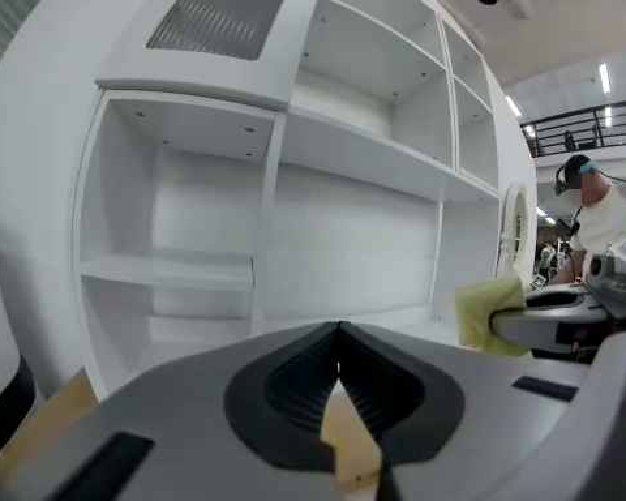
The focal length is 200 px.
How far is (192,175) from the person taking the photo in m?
0.426

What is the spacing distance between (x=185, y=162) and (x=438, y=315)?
39.40 inches

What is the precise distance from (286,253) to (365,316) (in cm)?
33.2

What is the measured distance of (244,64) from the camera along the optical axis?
19.6 cm

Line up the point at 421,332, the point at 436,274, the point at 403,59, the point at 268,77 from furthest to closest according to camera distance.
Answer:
1. the point at 436,274
2. the point at 421,332
3. the point at 403,59
4. the point at 268,77

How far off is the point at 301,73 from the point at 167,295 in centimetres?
71.5

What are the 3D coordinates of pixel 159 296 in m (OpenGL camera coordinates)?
(-0.392, -0.125, -0.441)

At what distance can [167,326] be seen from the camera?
17.10 inches

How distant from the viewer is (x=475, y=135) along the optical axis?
505 millimetres

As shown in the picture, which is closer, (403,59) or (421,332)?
(403,59)

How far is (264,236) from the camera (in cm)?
25.8

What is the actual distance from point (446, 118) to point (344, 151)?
1.000ft

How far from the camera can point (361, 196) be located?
590 mm

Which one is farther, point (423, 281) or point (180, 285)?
point (423, 281)

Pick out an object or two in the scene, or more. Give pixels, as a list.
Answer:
- tan cover (351, 445)

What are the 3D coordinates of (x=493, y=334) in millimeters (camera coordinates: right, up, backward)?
(166, -85, -136)

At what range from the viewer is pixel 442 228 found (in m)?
0.694

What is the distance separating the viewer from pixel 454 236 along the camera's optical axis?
643 millimetres
